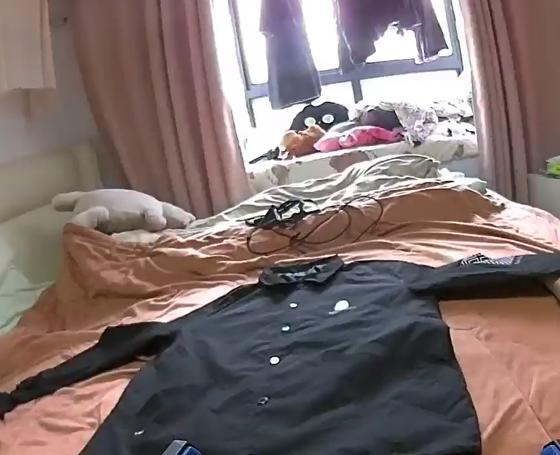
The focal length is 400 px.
Please tell me the depth of the spot at pixel <99, 41> as seen from the camera.
Options: 182.7 cm | 292.6 cm
-> 182.7 cm
distance from camera to the spot at pixel <558, 309>?
Options: 16.6 cm | 28.0 cm | 79.7 cm | 47.2 cm
-> 47.2 cm
From the camera, how far is the spot at pixel <537, 116>?
Options: 301.9 cm | 161.2 cm
-> 161.2 cm
depth from camera for the spot at pixel <159, 367>
Options: 16.7 cm | 60.7 cm | 31.8 cm | 8.7 cm
-> 60.7 cm
What's the depth of the spot at pixel <540, 403> in this frame?
Options: 3.3 cm | 31.2 cm | 14.7 cm | 7.0 cm
-> 31.2 cm
